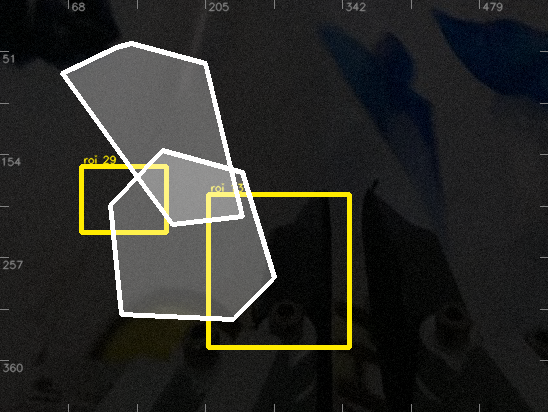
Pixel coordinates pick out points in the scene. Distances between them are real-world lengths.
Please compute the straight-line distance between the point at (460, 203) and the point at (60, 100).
0.356 m
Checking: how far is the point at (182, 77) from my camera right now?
0.267 m
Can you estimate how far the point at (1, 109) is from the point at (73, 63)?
0.039 m
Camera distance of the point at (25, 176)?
0.245 m
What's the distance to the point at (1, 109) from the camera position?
0.230 m
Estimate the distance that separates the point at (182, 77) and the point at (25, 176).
0.096 m
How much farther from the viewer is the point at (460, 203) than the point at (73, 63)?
0.178 m
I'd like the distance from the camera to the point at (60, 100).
0.241 m
